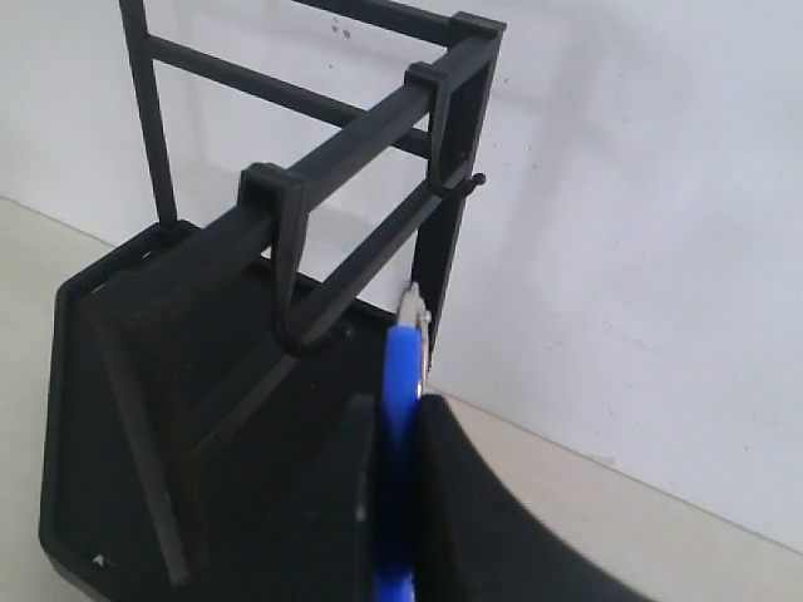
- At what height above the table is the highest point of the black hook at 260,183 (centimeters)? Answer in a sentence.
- It reaches 39.3 cm.
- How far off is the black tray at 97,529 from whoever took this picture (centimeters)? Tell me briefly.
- Roughly 30.4 cm from the viewpoint.
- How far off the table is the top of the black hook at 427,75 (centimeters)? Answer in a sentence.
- Its top is 39.1 cm up.
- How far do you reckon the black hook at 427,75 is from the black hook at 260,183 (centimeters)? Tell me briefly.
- Estimated: 9.7 cm.
